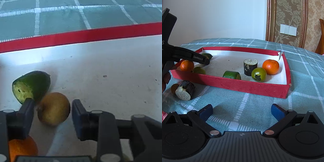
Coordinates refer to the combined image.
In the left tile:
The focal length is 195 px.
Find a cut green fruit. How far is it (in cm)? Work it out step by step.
Location: (31, 85)
Opposite edges: (11, 88), (50, 86)
Apparent size = √((50 − 11)² + (88 − 86)²) = 39 px
True size ≈ 3.8 cm
Distance = focal length × true size / apparent size = 195 × 3.8 / 39 = 19.0 cm
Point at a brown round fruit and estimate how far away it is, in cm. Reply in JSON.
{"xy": [54, 109], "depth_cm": 15.4}
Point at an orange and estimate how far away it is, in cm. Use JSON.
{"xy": [20, 147], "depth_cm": 11.6}
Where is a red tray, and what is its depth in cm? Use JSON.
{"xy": [85, 37], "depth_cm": 24.4}
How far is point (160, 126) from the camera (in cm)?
7.9
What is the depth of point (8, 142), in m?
0.072
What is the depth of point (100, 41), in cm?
24.8
